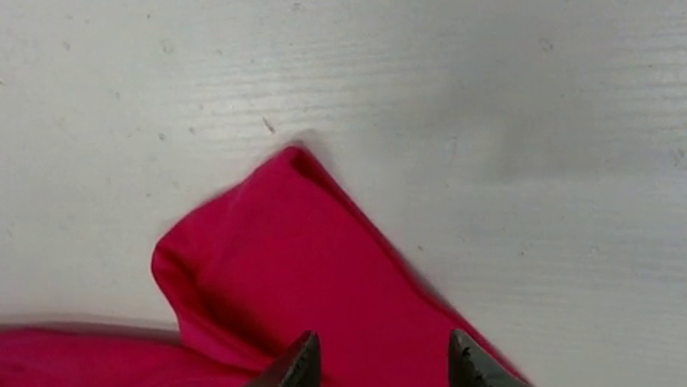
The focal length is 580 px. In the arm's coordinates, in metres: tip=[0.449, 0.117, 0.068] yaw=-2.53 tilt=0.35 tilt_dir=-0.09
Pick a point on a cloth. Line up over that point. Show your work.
Cloth: pixel (280, 259)
Where the gripper would land: (432, 212)
Gap right in the picture ≈ -0.058 m
Gap up in the picture ≈ -0.029 m
Picture right, in the arm's axes = (cos(yaw), sin(yaw)) = (cos(-2.53), sin(-2.53)) = (-0.819, -0.574)
Picture up, in the arm's axes = (-sin(yaw), cos(yaw)) = (0.574, -0.819)
Move = gap right × picture right + gap up × picture up = -0.058 × (-0.819, -0.574) + (-0.029) × (0.574, -0.819) = (0.031, 0.057) m
New position = tip + move = (0.449, 0.117) + (0.031, 0.057) = (0.480, 0.174) m
Length of the move = √(0.031² + 0.057²) = 0.065 m
Already lined up (within 0.02 m)? 0.065 ≥ 0.02, so no
